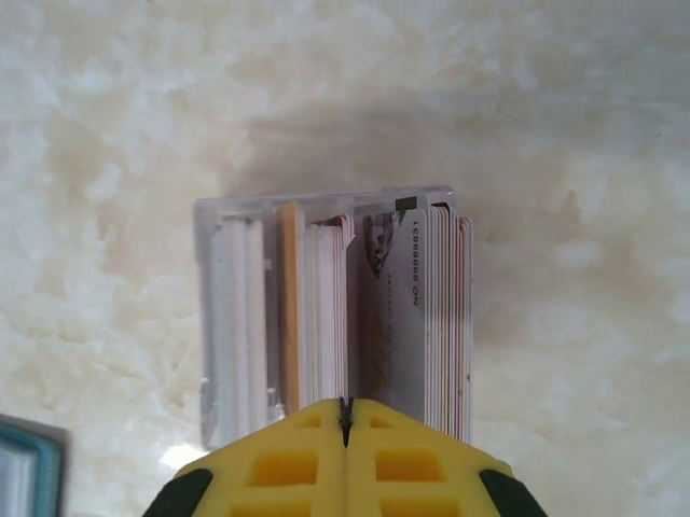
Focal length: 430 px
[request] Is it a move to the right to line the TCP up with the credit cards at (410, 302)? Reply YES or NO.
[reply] YES
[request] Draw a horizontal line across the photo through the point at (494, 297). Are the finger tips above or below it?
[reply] below
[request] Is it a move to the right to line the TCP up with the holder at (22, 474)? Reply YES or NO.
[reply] NO
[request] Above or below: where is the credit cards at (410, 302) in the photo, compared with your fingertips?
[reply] above
